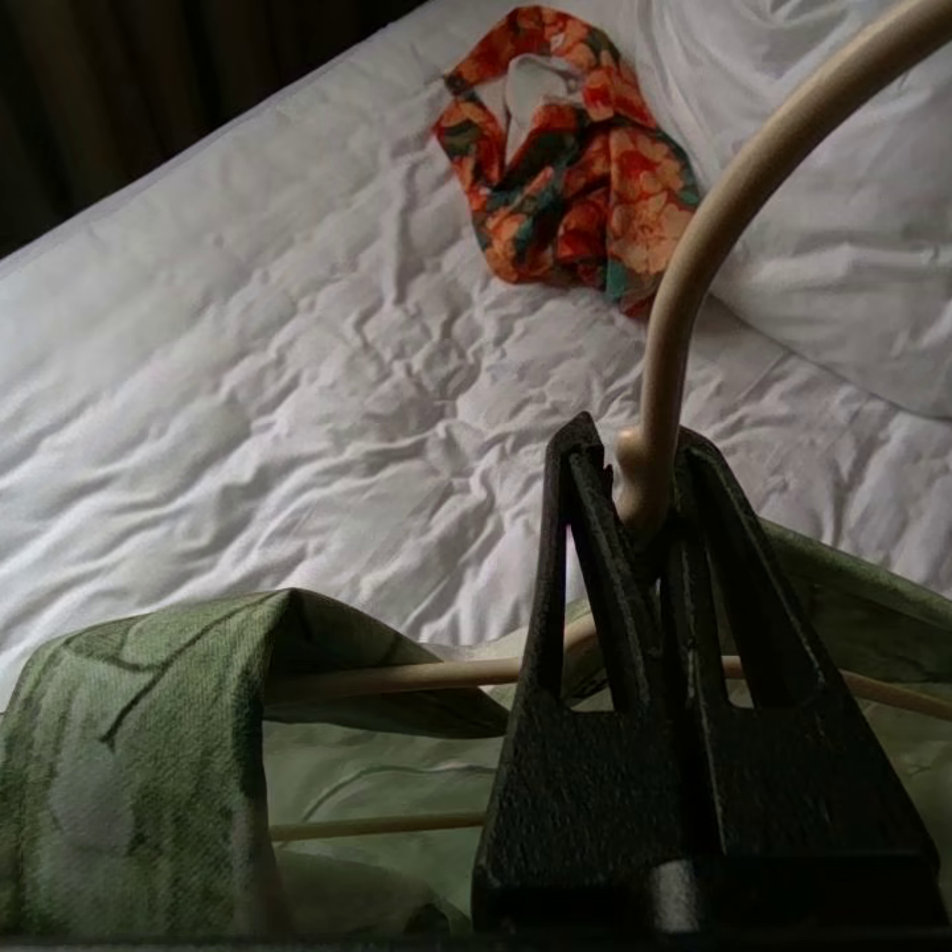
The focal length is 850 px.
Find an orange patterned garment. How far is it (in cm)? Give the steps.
Position in the image: (586, 200)
Edges: (474, 227), (652, 117)
Apparent span = sqrt((652 - 474)**2 + (227 - 117)**2) = 209 px
True span ~ 22.5 cm
Distance from the camera = focal length * true span / apparent span = 850 * 22.5 / 209 = 91.5 cm
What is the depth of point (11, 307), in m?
0.83
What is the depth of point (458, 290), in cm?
90.3
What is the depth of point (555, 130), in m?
0.87
